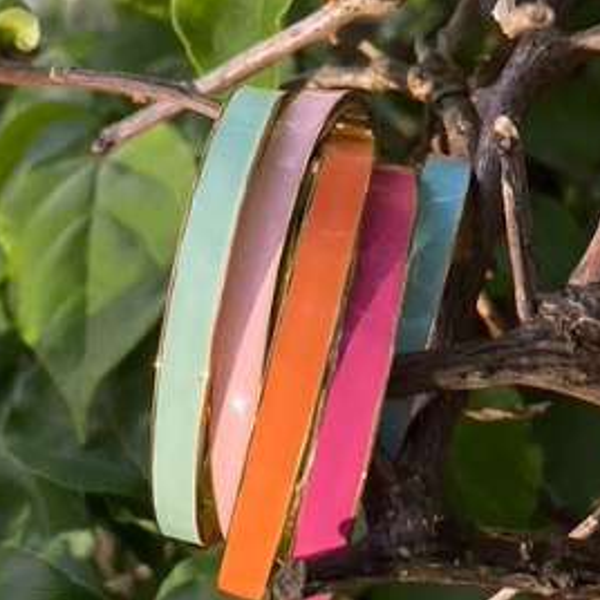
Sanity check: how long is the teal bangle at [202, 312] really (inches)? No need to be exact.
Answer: about 2 inches
